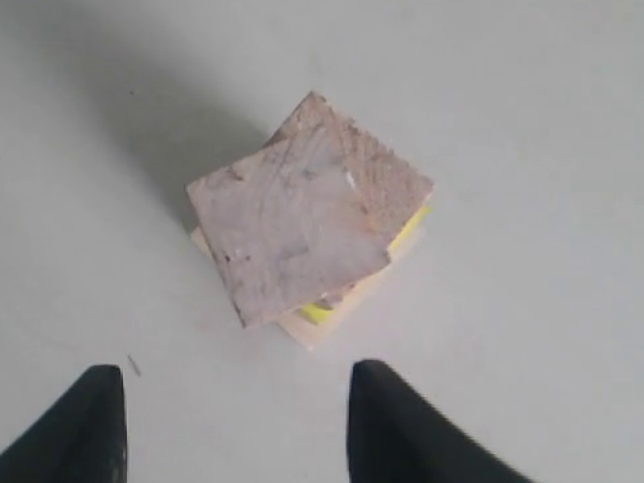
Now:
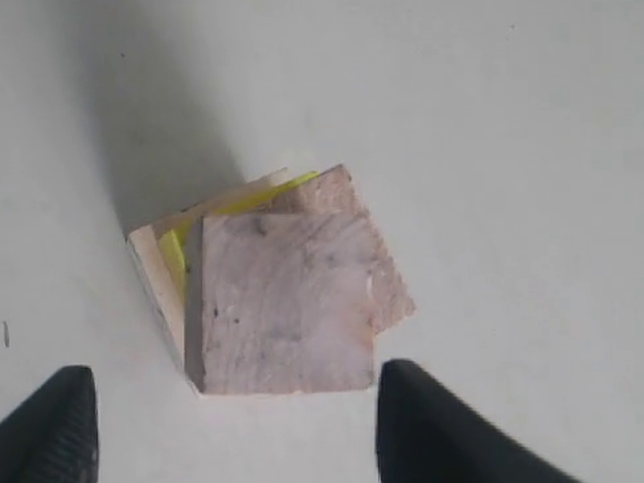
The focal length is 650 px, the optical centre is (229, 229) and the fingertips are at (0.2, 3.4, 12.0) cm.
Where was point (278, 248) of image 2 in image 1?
[258, 184]
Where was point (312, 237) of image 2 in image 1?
[283, 162]
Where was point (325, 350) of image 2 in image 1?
[334, 249]
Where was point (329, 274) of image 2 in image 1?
[312, 186]
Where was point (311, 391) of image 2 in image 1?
[335, 288]
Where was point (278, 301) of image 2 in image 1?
[276, 227]
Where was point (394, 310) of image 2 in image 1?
[414, 194]
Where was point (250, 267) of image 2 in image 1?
[241, 210]
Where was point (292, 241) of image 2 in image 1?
[268, 173]
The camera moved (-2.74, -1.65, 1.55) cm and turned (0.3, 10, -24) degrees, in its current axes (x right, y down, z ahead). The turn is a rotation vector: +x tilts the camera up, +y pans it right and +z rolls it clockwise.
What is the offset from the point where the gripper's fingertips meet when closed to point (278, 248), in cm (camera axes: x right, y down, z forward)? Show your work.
Match in image 1: (258, 184)
Lens distortion: small
Without the rotation = (258, 184) rotated by (-0.3, -10, 24) degrees = (163, 179)
Disparity in x = 163 - 278 = -115 px
Pixels from centre = 163 - 229 = -66 px
Depth = (focal length · move right - pixels from centre · move ahead) / disparity = (650 · (-2.74) - (-66) · 1.55) / (-115) = (-1781 - (-102.3)) / (-115) = -1678.7 / (-115) = 14.6 cm
Right of the camera = (x - centre x) · depth / focal length = (278 - 229) · 14.6 / 650 = 1.1 cm
Down from the camera = (y - centre y) · depth / focal length = (248 - 229) · 14.6 / 650 = 0.4 cm
Offset = (right, down, depth) - fingertips = (1.1, 0.4, 14.6) - (0.2, 3.4, 12.0) = (0.9, -3.0, 2.6) cm
If I closed now, would that point be between the fingertips? no
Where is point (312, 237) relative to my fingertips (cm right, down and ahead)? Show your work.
Match in image 1: (283, 162)
Lens distortion: small
Without the rotation = (283, 162) rotated by (-0.3, -10, 24) degrees = (194, 170)
Disparity in x = 194 - 312 = -118 px
Pixels from centre = 194 - 229 = -35 px
Depth = (focal length · move right - pixels from centre · move ahead) / disparity = (650 · (-2.74) - (-35) · 1.55) / (-118) = (-1781 - (-54.25)) / (-118) = -1726.75 / (-118) = 14.6 cm
Right of the camera = (x - centre x) · depth / focal length = (312 - 229) · 14.6 / 650 = 1.9 cm
Down from the camera = (y - centre y) · depth / focal length = (237 - 229) · 14.6 / 650 = 0.2 cm
Offset = (right, down, depth) - fingertips = (1.9, 0.2, 14.6) - (0.2, 3.4, 12.0) = (1.7, -3.2, 2.6) cm
If I closed now, would that point be between the fingertips? no
